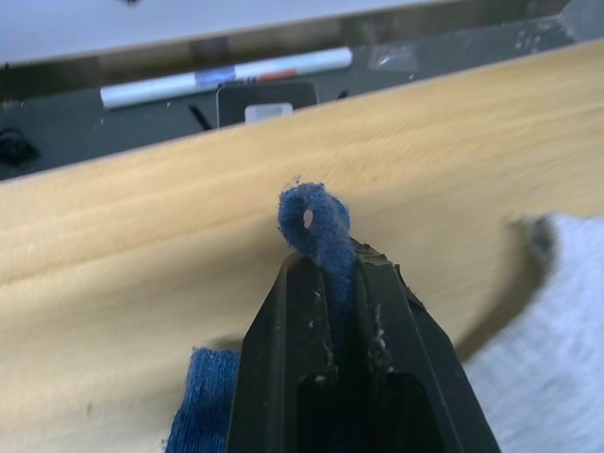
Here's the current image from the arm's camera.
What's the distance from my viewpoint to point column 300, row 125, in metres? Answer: Around 0.130 m.
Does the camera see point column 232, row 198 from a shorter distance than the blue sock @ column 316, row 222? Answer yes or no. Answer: No.
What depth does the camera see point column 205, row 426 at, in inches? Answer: Around 3.3 in.
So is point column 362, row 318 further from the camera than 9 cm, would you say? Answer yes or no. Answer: No.
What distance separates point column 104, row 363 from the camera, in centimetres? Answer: Around 9.9 cm.
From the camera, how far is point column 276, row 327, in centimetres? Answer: Around 6.6 cm.
